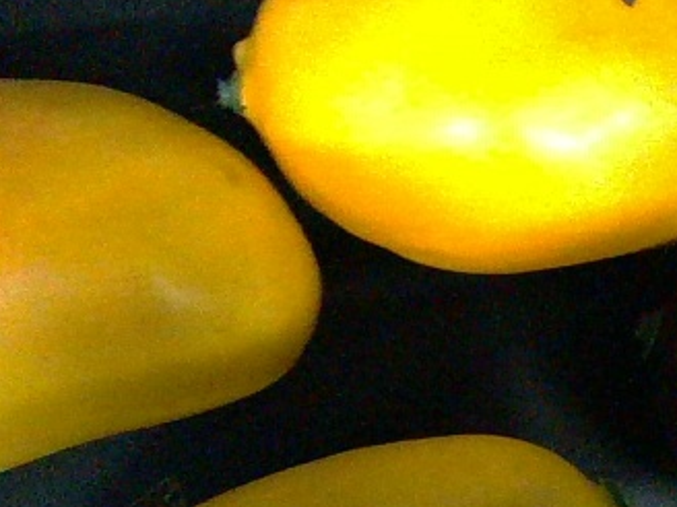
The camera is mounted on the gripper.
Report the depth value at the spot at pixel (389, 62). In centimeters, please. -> About 12.2cm
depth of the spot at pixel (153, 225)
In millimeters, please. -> About 125mm
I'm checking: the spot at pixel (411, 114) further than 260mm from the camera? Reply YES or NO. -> NO
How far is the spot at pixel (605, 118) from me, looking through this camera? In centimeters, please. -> About 11.6cm
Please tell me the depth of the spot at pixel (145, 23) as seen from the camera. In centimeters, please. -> About 17.7cm
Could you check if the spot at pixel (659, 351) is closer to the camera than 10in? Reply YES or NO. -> YES
